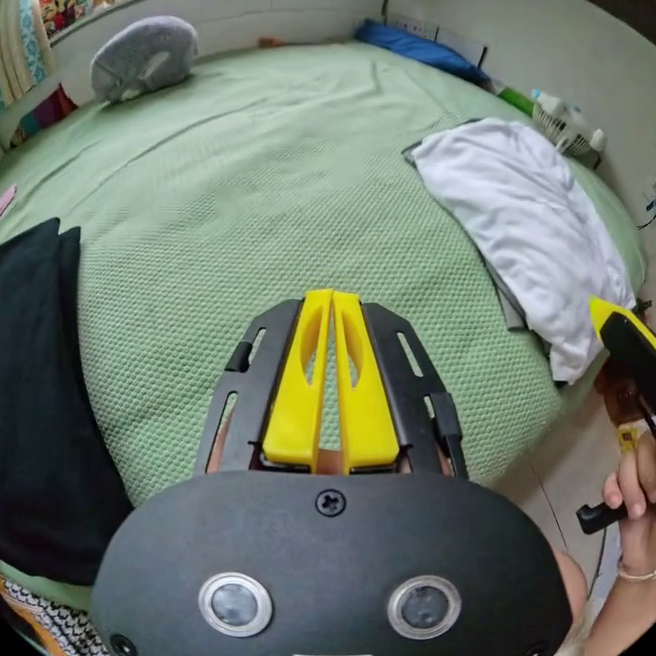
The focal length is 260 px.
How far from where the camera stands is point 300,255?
1.083 ft

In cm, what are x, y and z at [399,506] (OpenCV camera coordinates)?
(1.5, 4.0, 4.9)

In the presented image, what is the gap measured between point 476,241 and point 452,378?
0.657 feet

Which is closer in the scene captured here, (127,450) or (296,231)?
(127,450)

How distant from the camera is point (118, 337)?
27.3 centimetres

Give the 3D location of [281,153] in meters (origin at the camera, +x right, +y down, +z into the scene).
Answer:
(-0.091, -0.325, 0.407)

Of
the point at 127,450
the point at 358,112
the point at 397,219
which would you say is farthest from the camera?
the point at 358,112

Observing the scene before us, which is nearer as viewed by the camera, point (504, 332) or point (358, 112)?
point (504, 332)

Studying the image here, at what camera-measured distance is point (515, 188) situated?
0.939ft

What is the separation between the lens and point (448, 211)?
35.1cm

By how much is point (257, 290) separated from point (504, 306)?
1.083 ft

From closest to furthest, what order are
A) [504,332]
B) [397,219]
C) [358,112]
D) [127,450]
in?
[127,450], [504,332], [397,219], [358,112]

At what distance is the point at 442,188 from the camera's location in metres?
0.339

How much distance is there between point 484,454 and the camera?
24.9 cm

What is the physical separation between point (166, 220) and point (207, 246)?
0.338 feet

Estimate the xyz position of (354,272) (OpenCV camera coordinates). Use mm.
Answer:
(34, -72, 322)

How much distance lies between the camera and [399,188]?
373mm

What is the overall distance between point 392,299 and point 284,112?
547mm

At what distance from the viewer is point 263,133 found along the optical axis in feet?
1.436

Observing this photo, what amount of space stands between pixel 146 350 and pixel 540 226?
55.4 cm

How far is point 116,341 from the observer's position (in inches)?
10.68

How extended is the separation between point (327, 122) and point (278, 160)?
18.9 centimetres
